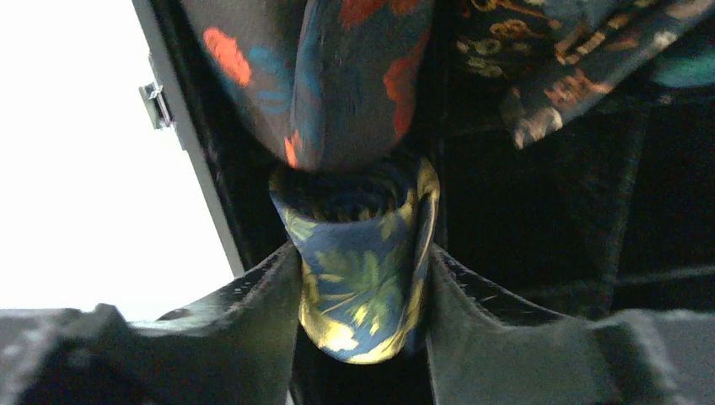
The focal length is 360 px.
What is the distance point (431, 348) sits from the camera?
11.5 centimetres

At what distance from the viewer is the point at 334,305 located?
0.12 metres

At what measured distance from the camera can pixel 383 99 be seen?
0.359 feet

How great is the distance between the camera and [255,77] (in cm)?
9.7

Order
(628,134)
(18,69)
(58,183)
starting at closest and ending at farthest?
(628,134), (18,69), (58,183)

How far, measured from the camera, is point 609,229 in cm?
16.5

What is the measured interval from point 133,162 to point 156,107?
4.07 inches

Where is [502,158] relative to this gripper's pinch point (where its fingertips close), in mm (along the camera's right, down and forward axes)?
(70, -40, 28)

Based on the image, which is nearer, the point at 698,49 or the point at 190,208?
the point at 698,49

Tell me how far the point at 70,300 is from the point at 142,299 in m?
0.05

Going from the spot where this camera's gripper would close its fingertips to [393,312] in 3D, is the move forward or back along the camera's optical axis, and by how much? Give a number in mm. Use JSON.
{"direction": "back", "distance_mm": 29}

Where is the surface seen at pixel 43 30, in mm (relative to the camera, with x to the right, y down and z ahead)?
(-146, -79, 165)

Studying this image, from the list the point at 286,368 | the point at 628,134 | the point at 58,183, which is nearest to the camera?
the point at 286,368

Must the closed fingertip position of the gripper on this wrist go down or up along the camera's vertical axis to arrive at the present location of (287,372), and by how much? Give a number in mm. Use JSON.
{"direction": "down", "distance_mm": 35}

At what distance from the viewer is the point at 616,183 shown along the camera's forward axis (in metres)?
0.15

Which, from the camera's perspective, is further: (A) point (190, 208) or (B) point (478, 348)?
(A) point (190, 208)

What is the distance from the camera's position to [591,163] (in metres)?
0.16

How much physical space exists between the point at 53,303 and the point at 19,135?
0.11 metres

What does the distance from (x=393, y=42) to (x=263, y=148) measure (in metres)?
0.06

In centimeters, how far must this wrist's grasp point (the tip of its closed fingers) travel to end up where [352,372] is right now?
10.2

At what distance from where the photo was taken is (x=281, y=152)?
0.391 ft

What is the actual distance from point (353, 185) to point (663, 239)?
0.16 metres

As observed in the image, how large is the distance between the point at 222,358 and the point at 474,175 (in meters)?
0.15

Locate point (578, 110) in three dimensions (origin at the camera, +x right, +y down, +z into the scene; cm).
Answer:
(5.7, -2.4, 9.3)

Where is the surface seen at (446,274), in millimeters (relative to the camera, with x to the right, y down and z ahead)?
(24, 20, 102)

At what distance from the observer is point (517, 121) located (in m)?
0.10

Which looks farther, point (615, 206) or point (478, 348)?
point (615, 206)
